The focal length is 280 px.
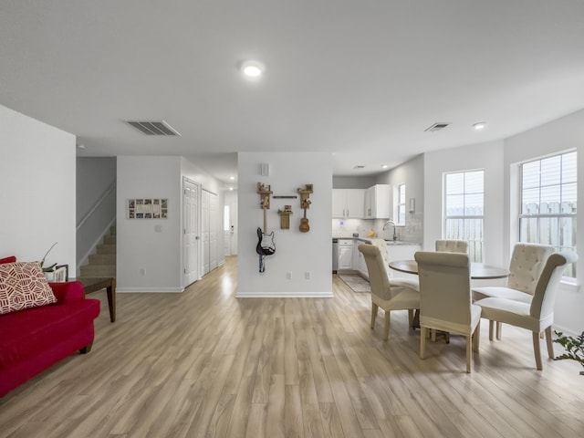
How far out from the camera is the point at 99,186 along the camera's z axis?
621 cm

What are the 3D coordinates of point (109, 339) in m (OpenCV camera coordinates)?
(-2.00, 1.33, 3.04)

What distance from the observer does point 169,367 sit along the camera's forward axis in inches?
97.1

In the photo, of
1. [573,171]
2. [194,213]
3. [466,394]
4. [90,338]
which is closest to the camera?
[466,394]

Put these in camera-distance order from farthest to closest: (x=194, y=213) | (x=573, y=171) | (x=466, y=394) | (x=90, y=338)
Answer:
(x=194, y=213) → (x=573, y=171) → (x=90, y=338) → (x=466, y=394)

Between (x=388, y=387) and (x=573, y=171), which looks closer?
(x=388, y=387)

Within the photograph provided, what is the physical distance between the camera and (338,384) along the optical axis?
2.19m

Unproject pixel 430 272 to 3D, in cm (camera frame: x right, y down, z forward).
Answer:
(126, 49, 252)

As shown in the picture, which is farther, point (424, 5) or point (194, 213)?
point (194, 213)

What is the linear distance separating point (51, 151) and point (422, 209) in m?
5.60

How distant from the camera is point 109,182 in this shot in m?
6.27

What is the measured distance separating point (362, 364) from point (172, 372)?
1.67 meters

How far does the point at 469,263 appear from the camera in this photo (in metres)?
2.34

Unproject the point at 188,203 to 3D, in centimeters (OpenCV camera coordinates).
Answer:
(-207, -30, 554)

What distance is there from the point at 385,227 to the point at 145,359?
537 cm

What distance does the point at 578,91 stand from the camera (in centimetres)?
261

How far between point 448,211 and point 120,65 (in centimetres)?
492

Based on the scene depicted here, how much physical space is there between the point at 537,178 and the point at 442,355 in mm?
2858

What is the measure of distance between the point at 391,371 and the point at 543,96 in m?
2.98

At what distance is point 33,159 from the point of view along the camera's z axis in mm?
3246

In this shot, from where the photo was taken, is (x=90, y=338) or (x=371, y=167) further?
(x=371, y=167)

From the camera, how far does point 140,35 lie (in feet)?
5.82

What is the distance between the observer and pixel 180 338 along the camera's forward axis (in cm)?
307
